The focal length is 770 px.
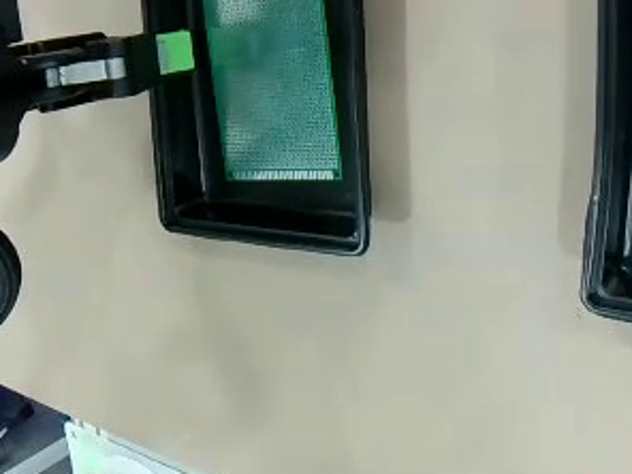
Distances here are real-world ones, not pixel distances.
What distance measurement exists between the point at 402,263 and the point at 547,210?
0.283ft

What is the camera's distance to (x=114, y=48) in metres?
0.334

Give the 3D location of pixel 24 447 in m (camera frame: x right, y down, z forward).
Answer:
(-0.947, 0.671, 2.282)

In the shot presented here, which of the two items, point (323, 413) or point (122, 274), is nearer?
point (323, 413)

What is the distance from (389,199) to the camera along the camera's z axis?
1.295 feet

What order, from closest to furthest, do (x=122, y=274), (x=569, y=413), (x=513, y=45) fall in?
(x=513, y=45) → (x=569, y=413) → (x=122, y=274)

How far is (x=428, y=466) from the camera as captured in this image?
1.394 feet

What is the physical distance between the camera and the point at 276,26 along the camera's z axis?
0.403m

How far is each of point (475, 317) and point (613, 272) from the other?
8.7 cm

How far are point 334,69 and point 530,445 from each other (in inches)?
8.80

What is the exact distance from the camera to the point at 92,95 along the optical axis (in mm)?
341

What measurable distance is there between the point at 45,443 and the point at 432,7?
7.323 feet

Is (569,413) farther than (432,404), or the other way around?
(432,404)

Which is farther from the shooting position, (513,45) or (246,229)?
(246,229)

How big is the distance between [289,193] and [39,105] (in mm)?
152

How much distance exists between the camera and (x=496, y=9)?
1.102ft

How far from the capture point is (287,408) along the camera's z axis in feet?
1.557

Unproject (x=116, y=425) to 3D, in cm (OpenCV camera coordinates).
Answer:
(-16.1, 15.0, 58.4)

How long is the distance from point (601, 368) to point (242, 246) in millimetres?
220

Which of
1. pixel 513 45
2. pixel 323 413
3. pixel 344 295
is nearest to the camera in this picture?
pixel 513 45

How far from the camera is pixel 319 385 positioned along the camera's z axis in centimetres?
45.5

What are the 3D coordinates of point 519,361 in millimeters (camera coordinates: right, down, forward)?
(104, 63, 376)

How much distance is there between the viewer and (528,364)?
374 millimetres
